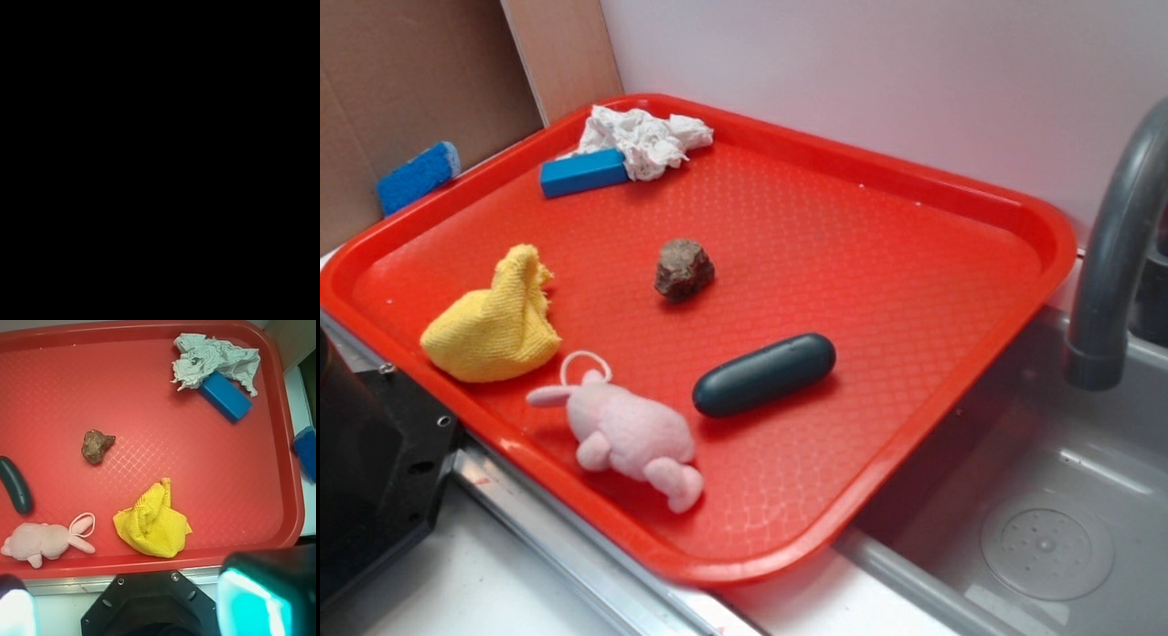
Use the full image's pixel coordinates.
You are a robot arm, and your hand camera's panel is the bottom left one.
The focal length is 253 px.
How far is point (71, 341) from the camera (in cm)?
32.3
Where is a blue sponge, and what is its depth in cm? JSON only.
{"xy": [314, 453], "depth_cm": 28.6}
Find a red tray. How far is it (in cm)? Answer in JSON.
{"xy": [35, 397], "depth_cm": 32.1}
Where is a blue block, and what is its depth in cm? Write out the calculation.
Position in the image: (225, 396)
Endpoints: (206, 379), (244, 415)
Apparent size = √((244 - 206)² + (415 - 379)²) = 52 px
Actual size ≈ 6.6 cm
Depth = focal length × actual size / apparent size = 253 × 6.6 / 52 = 32.1 cm
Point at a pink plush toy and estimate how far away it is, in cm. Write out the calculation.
Position in the image: (44, 539)
Endpoints: (0, 551), (88, 535)
Apparent size = √((88 - 0)² + (551 - 535)²) = 89 px
Actual size ≈ 10.5 cm
Depth = focal length × actual size / apparent size = 253 × 10.5 / 89 = 29.8 cm
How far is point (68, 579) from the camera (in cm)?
29.8
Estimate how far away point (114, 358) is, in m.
0.326
